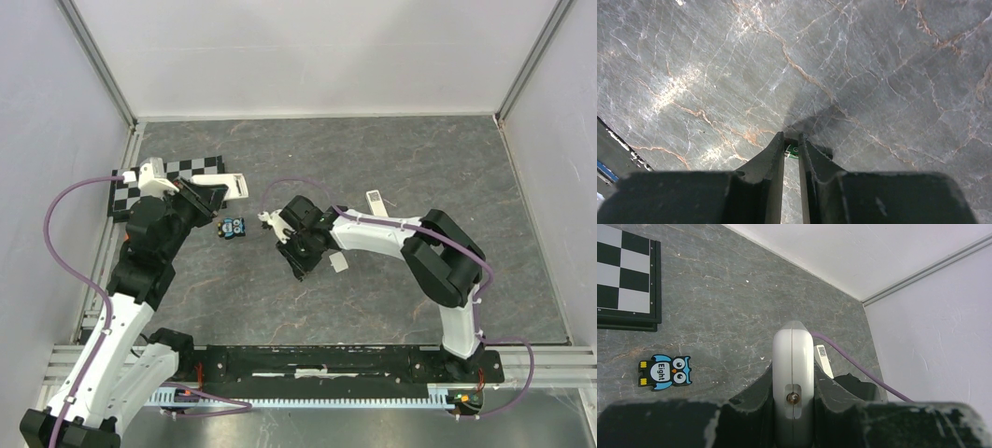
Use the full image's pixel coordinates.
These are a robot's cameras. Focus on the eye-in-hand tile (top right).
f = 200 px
In the actual world, the surface at (x=847, y=72) is how far from the small green-marked battery at (x=792, y=151)? Answer: Approx. 7.2cm.
is the camera less than 12cm away from the surface at (x=811, y=167) Answer: Yes.
What is the distance between the camera and the small green-marked battery at (x=792, y=151)? Answer: Approx. 15.7cm.
The surface at (x=788, y=179) — depth? Answer: Approx. 17.7cm.
How much distance separates the camera from the surface at (x=937, y=112)? Answer: Approx. 12.2cm.
Give an estimate of the distance between the surface at (x=811, y=167) and the surface at (x=937, y=112). Answer: Approx. 9.2cm.
Going by depth from the camera, is the surface at (x=902, y=49) the nearer one relative to the surface at (x=678, y=44)? Answer: Yes.
